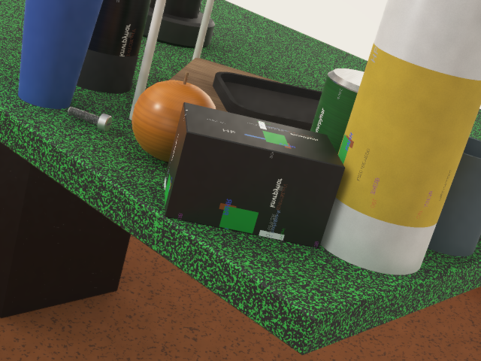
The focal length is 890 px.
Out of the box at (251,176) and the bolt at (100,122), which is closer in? The box
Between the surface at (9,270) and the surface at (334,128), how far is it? 1575 mm
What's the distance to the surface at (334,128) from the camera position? 730 mm
